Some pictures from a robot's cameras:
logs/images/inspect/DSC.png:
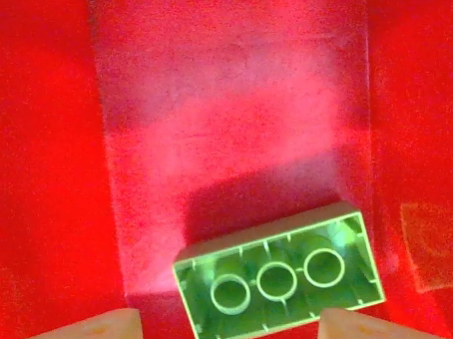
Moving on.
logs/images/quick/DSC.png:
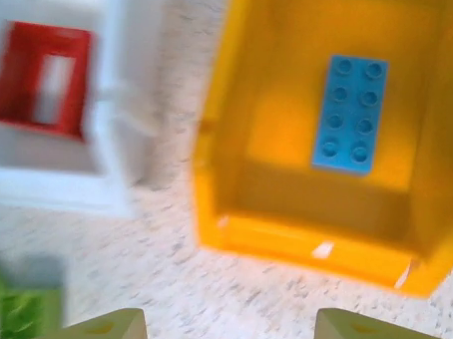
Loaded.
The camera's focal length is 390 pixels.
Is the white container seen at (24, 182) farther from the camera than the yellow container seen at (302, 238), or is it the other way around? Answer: The white container
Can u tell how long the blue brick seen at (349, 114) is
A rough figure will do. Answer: Roughly 7 cm
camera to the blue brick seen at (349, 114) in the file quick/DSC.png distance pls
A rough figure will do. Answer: Roughly 21 cm
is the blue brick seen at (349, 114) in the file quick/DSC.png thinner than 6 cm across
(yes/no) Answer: Yes
